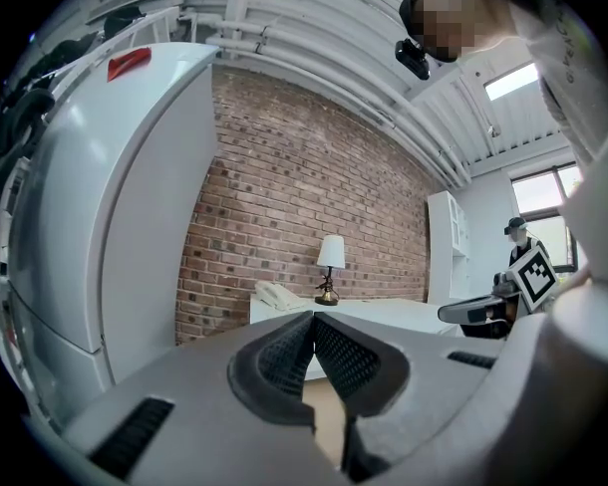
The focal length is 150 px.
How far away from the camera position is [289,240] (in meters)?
0.867

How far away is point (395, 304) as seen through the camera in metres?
0.912

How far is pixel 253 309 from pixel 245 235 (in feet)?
1.323

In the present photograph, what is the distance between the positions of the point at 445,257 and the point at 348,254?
1122 millimetres

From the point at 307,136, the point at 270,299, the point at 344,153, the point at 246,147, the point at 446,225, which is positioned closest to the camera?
the point at 270,299

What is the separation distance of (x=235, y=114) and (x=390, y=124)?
148.4cm

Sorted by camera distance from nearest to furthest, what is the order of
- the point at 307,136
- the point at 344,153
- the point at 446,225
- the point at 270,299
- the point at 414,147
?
1. the point at 270,299
2. the point at 307,136
3. the point at 344,153
4. the point at 446,225
5. the point at 414,147

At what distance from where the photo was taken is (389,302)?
3.172 feet

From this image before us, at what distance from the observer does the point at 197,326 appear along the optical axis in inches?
25.28

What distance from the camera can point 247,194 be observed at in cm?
80.0

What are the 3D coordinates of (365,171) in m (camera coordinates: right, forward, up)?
(0.518, 1.147, 0.607)

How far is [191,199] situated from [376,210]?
4.077 feet

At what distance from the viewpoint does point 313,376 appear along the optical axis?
0.297 meters

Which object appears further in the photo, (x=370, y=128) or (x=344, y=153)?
(x=370, y=128)

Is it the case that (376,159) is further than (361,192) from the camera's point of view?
Yes

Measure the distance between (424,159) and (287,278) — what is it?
2318 mm

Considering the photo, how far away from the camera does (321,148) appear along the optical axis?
1.008m

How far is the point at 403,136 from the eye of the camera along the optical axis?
4.241ft

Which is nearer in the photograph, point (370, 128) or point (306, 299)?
point (306, 299)

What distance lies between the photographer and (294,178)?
0.910 metres

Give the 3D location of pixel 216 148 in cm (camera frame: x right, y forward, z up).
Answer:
(-48.0, 67.8, 51.2)

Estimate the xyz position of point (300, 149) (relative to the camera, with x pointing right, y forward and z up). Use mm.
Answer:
(-28, 944, 649)

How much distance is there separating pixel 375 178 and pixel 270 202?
0.951 m
